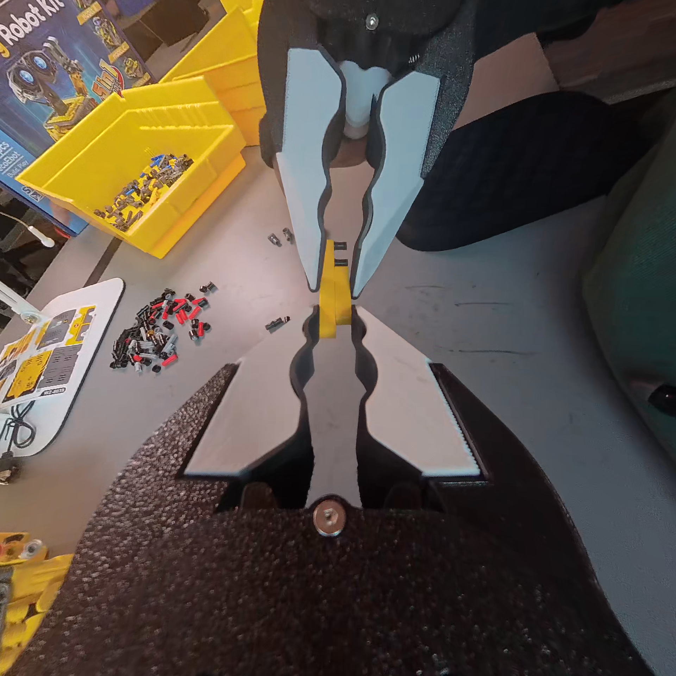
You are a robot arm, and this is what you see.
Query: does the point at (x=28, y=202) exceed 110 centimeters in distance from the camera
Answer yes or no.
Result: No
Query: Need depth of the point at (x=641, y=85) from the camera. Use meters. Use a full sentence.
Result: The range from the camera to the point at (x=641, y=85) is 1.105 meters.
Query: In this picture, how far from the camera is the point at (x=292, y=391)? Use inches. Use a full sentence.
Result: Seen from the camera, the point at (x=292, y=391) lies at a depth of 3.3 inches.
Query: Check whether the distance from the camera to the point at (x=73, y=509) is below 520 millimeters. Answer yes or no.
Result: Yes
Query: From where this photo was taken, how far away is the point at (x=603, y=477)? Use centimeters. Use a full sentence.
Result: The point at (x=603, y=477) lies at roughly 13.9 centimeters from the camera.
